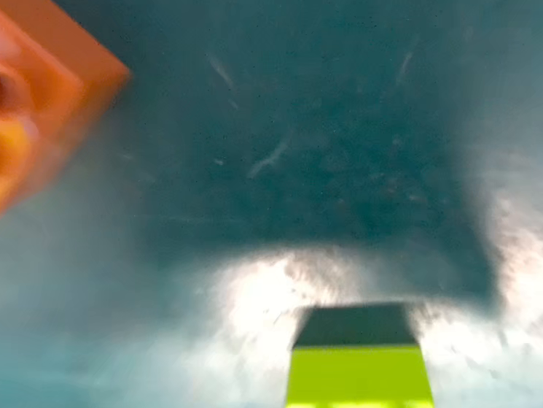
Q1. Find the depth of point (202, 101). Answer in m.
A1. Relative to the camera, point (202, 101) sits at a depth of 0.104 m.

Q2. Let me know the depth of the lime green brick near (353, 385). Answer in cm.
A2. Along the camera's viewing axis, the lime green brick near (353, 385) is 10.8 cm out.

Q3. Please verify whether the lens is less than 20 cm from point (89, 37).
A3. Yes.

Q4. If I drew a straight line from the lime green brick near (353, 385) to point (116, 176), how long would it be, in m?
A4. Going straight from the lime green brick near (353, 385) to point (116, 176) covers 0.066 m.

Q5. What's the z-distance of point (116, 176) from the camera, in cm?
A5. From the viewpoint of this photo, point (116, 176) is 11.4 cm away.

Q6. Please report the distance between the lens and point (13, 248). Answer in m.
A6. The camera sees point (13, 248) at a depth of 0.124 m.

